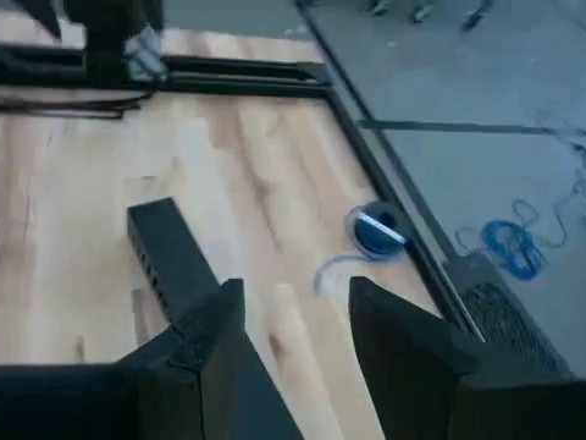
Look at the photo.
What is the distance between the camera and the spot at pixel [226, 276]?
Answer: 44.1 cm
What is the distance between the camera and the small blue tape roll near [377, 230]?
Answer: 52.0 cm
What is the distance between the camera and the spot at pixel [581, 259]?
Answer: 203.4 cm
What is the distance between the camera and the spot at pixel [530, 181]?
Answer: 228.7 cm
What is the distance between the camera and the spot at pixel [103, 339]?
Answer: 35.5 cm
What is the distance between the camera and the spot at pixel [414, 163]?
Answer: 206.9 cm
